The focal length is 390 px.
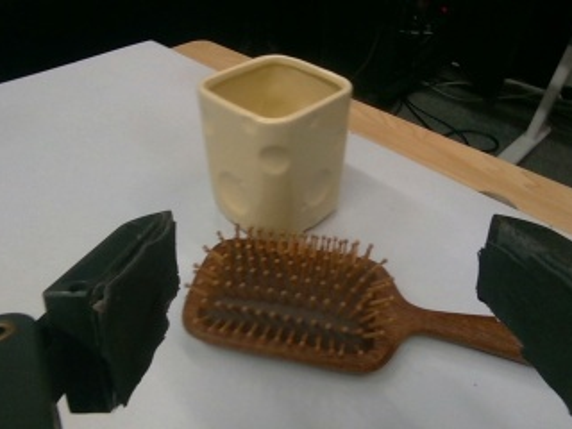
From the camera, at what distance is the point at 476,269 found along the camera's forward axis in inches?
11.07

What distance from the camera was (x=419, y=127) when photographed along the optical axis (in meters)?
0.459

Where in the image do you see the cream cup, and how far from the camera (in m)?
(277, 142), 0.225 m

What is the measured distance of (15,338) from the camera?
5.9 centimetres

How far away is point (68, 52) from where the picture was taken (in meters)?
0.707

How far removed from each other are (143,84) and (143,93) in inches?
1.05

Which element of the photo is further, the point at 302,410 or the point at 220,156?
the point at 220,156

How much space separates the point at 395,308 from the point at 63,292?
20.3 cm

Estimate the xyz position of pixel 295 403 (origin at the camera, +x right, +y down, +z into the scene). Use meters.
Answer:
(0.005, 0.102, 0.209)

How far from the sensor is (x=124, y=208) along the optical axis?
1.067 feet

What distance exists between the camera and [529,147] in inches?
56.93

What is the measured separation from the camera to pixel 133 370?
2.87 inches

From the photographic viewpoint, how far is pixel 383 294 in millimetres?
236

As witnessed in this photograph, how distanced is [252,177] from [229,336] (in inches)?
3.81

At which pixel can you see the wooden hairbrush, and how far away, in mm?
[304,299], 223 mm

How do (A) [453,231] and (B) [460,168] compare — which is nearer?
(A) [453,231]

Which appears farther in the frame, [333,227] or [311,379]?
[333,227]

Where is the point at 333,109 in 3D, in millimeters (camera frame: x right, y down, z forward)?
(29, -65, 241)

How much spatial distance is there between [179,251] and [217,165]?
0.072m
